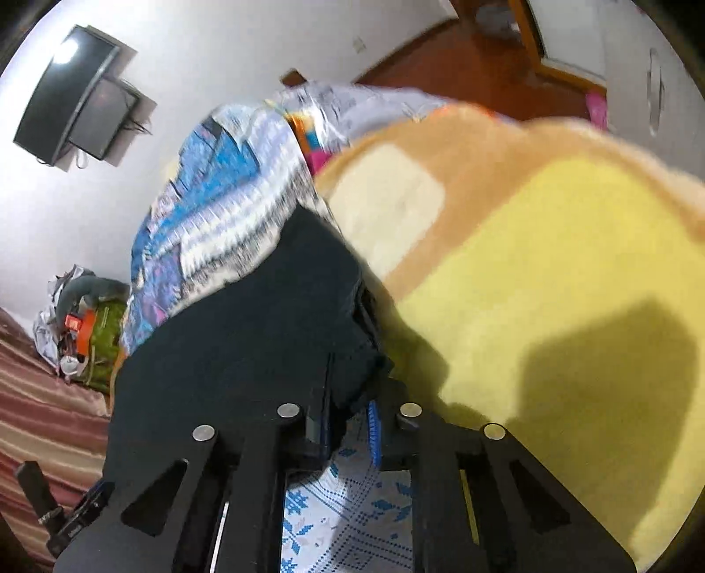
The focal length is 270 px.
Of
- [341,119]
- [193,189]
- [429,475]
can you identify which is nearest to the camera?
[429,475]

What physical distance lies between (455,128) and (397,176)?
6.7 centimetres

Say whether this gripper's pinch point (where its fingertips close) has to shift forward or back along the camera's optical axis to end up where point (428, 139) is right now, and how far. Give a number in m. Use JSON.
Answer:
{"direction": "forward", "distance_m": 0.040}

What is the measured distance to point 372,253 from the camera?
0.158 m

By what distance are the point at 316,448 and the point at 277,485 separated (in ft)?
0.059

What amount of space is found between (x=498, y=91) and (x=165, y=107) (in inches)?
63.88

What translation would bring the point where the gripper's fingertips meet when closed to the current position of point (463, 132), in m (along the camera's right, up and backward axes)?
(0.082, 0.150, -0.026)

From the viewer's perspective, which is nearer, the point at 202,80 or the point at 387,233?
the point at 387,233

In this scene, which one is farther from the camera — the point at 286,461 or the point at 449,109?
the point at 449,109

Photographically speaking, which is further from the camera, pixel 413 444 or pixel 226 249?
pixel 226 249

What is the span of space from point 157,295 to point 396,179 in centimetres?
36.4

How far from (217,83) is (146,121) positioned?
434 millimetres

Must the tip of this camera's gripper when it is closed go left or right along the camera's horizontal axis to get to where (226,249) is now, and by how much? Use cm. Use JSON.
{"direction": "left", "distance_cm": 14.3}

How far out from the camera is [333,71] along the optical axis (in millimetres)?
1233

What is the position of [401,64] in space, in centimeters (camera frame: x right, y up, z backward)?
(35.9, 146.0, -126.0)

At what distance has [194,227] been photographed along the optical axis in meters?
0.346

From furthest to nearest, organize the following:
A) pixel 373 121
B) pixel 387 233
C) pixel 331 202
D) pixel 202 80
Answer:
pixel 202 80 > pixel 373 121 > pixel 331 202 > pixel 387 233

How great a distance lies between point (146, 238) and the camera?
0.658 meters

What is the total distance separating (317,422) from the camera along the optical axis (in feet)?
0.246

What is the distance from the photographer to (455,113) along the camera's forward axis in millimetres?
195

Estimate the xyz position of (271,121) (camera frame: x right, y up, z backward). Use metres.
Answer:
(-0.112, 0.259, -0.343)

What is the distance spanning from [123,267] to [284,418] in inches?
76.97

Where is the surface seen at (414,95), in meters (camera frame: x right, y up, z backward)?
(0.082, 0.233, -0.254)

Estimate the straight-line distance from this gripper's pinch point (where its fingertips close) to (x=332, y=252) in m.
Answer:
0.074

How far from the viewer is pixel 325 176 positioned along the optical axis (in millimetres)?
215

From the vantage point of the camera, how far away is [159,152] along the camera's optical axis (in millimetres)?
1094

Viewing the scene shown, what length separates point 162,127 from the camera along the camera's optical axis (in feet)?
3.317
